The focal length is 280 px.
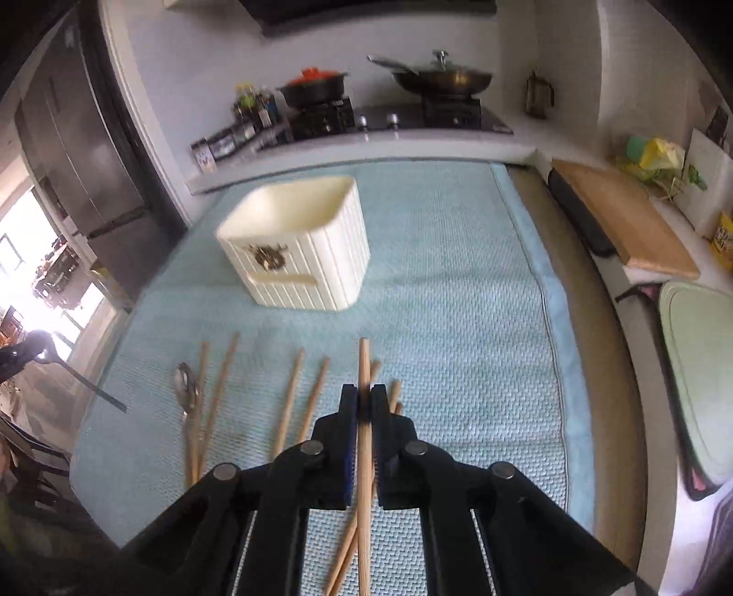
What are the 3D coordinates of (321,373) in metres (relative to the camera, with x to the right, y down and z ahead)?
(-0.045, 0.063, 0.310)

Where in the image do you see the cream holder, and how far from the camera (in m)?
(298, 247), 0.284 m

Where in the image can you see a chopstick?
(364, 362)

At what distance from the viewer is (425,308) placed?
34.6cm

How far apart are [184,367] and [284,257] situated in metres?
0.205

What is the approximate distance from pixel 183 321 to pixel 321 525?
1.247ft

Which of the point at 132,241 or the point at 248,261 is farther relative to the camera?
the point at 132,241

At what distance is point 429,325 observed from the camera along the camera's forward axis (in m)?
0.330

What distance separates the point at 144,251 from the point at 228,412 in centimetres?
113.4

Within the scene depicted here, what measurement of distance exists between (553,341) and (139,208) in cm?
126.5

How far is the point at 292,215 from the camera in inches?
14.94

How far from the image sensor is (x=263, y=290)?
362 millimetres

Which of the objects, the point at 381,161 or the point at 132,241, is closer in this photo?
the point at 381,161

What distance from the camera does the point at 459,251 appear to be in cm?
39.9

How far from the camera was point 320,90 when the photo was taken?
67.1 centimetres

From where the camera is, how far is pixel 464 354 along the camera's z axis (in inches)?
11.79

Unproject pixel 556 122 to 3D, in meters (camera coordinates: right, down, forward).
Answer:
(0.694, -0.697, 0.639)

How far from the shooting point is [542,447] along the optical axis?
0.715 feet

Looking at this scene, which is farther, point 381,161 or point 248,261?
point 381,161
